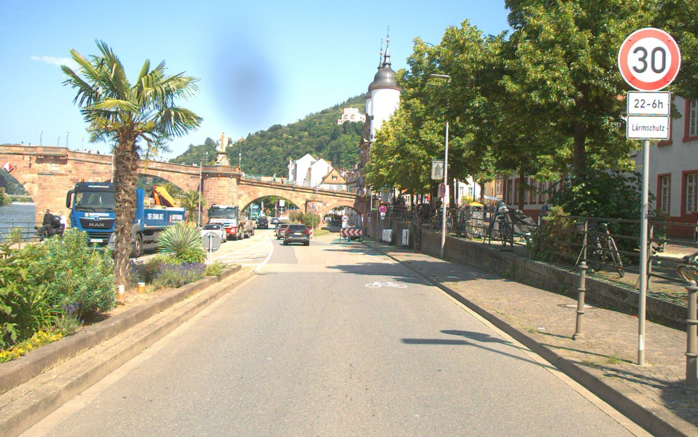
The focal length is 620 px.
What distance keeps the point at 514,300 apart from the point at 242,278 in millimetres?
7033

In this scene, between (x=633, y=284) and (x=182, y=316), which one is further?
(x=633, y=284)

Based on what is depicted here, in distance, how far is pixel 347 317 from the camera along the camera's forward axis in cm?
949

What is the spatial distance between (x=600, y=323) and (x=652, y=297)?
1.25 meters

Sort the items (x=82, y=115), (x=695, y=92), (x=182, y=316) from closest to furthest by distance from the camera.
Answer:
(x=182, y=316) → (x=82, y=115) → (x=695, y=92)

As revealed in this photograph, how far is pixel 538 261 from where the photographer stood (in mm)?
14384

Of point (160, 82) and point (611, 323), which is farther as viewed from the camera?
point (160, 82)

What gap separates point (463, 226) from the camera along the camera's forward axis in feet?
82.5

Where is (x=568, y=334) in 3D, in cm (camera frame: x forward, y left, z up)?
(759, -273, -137)

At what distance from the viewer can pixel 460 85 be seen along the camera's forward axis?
584 inches

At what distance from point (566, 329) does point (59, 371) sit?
19.6 feet

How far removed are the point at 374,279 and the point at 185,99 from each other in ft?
25.4

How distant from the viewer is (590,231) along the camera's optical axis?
1225cm

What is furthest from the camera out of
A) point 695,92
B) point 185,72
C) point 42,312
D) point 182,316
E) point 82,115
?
point 695,92

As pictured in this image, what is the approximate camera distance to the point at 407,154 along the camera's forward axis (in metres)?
32.3

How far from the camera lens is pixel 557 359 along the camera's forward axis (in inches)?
263

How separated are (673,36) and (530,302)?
572cm

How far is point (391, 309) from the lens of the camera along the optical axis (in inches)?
417

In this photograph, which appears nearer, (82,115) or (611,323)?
(611,323)

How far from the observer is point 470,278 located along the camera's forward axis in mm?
15922

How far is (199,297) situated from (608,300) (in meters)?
7.13

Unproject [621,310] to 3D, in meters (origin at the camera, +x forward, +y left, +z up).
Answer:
(9.87, -4.40, -1.41)

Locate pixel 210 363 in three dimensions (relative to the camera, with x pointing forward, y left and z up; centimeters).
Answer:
(657, 148, -146)
